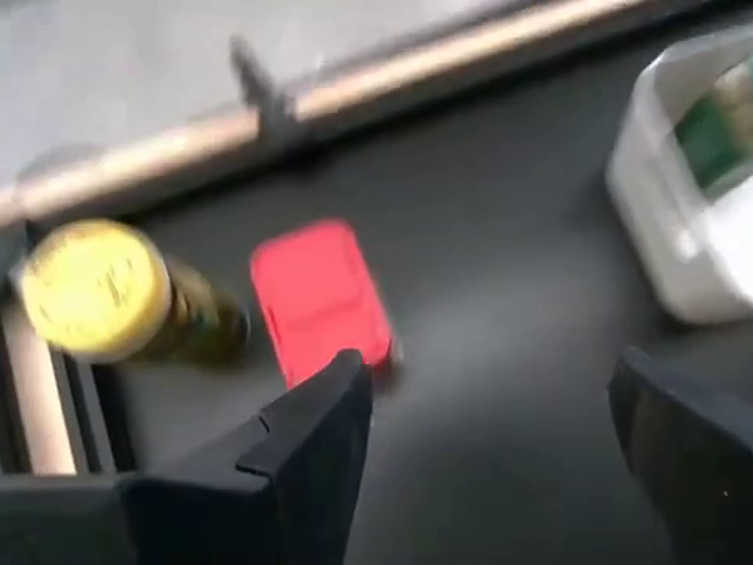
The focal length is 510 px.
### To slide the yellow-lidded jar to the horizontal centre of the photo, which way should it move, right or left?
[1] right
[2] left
1

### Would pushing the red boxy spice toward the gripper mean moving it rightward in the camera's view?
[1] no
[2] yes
2

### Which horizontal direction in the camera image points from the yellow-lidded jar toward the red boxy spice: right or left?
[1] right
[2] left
1

